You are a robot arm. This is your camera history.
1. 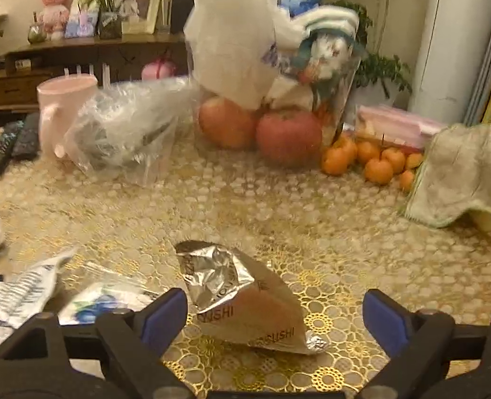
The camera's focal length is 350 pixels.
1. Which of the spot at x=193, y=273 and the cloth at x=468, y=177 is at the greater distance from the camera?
cloth at x=468, y=177
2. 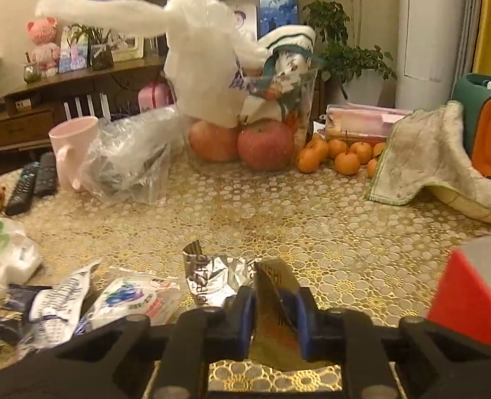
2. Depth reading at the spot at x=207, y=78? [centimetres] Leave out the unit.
41
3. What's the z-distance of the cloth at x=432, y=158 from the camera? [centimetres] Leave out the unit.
44
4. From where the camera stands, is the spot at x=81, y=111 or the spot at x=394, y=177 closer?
spot at x=394, y=177
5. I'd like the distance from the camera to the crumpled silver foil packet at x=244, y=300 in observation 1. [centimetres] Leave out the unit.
17
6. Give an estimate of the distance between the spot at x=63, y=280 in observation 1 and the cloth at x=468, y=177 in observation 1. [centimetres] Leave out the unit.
45
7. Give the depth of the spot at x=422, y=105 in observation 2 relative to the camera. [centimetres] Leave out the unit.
143
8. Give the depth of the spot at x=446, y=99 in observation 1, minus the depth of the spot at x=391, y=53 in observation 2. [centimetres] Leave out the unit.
-22
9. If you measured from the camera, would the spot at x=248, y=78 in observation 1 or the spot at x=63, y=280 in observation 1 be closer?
spot at x=63, y=280 in observation 1
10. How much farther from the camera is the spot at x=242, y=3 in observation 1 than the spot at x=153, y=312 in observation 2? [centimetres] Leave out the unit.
4
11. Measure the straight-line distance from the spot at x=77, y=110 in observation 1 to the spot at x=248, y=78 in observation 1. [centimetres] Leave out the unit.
21
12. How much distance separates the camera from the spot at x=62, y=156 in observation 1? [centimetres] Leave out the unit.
38
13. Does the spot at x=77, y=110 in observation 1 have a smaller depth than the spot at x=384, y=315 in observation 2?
No
